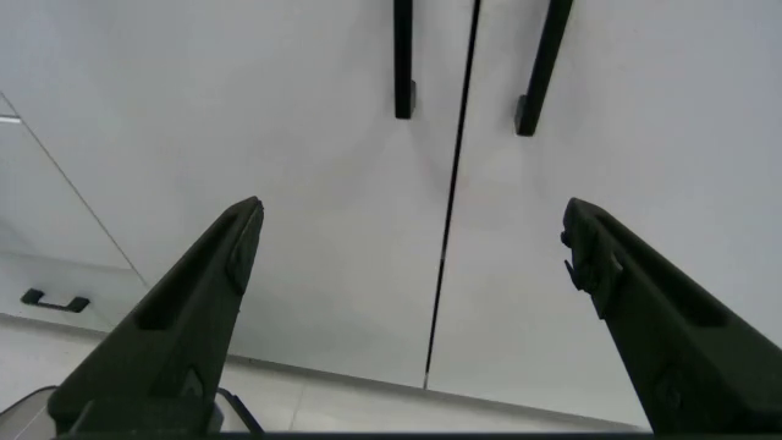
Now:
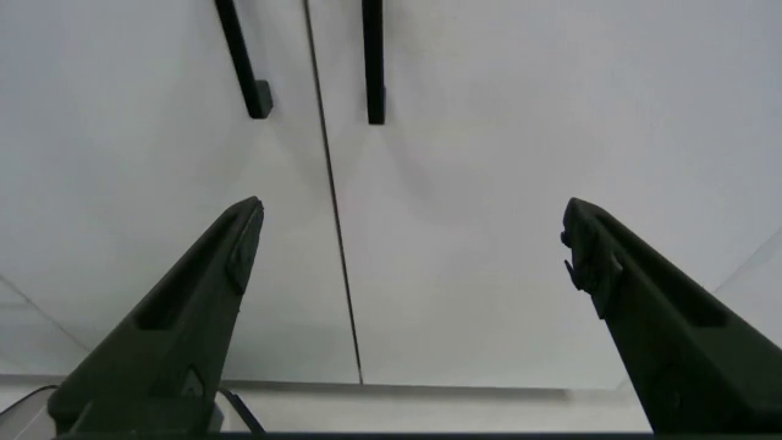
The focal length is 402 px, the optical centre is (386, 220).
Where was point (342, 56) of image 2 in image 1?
[500, 63]
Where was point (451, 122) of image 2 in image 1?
[594, 137]
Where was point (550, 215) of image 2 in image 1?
[673, 241]
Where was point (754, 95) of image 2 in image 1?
out of view
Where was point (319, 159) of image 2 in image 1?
[447, 162]
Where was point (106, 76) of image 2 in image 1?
[266, 67]
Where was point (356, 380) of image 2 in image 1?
[418, 384]
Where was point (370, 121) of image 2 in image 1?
[519, 132]
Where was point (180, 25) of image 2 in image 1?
[351, 22]
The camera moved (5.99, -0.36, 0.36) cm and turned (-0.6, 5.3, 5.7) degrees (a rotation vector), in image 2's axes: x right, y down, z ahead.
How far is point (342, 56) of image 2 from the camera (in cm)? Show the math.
Match in image 1: (500, 63)
Lens distortion: small
With the camera's turn undone = (500, 63) rotated by (0.6, -5.3, -5.7) degrees = (445, 53)
Shift in x = 445 − 342 = 103 px
Pixels from centre = 445 − 386 = 59 px
Depth = (focal length × move right − pixels from centre × move ahead) ÷ shift = (402 × 5.99 − 59 × 0.36) ÷ 103 = (2407.98 − 21.24) ÷ 103 = 2386.74 ÷ 103 = 23.2 cm
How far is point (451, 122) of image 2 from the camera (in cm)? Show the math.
Match in image 1: (594, 137)
Lens distortion: small
With the camera's turn undone = (594, 137) rotated by (0.6, -5.3, -5.7) degrees = (540, 118)
Shift in x = 540 − 451 = 89 px
Pixels from centre = 540 − 386 = 154 px
Depth = (focal length × move right − pixels from centre × move ahead) ÷ shift = (402 × 5.99 − 154 × 0.36) ÷ 89 = (2407.98 − 55.44) ÷ 89 = 2352.54 ÷ 89 = 26.4 cm
